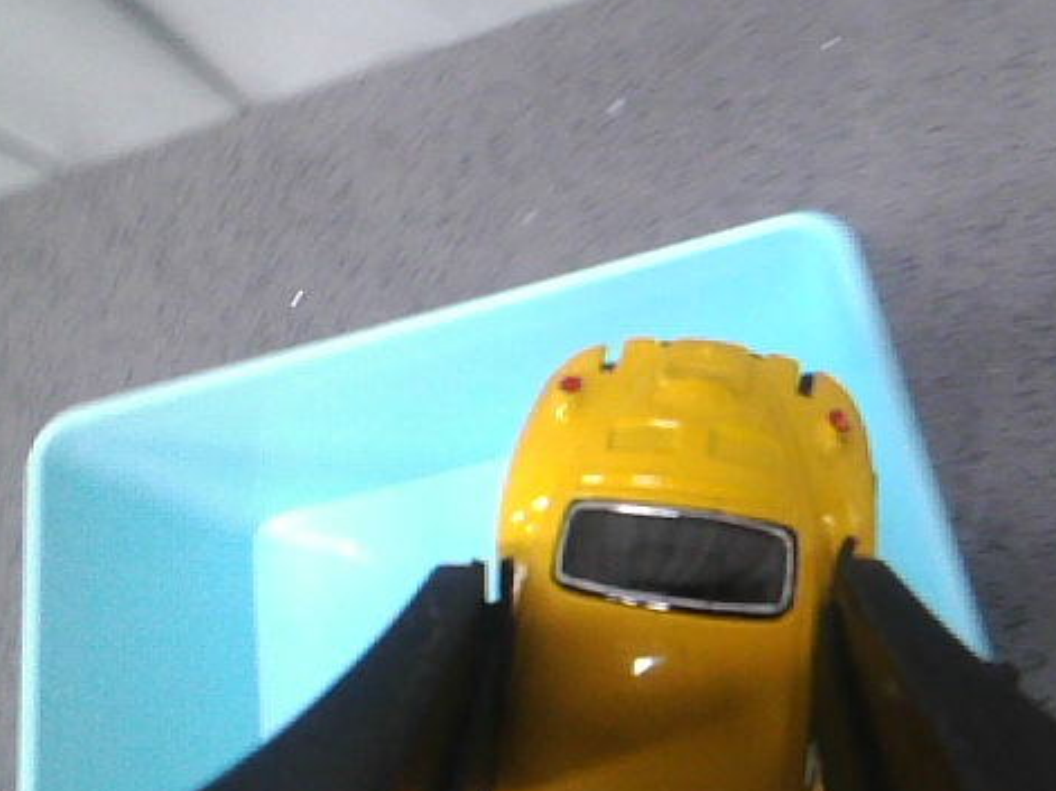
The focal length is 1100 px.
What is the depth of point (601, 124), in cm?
43.6
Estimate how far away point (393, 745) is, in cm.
8.0
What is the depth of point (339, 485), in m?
0.383
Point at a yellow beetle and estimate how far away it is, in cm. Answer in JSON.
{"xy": [691, 480], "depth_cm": 11.5}
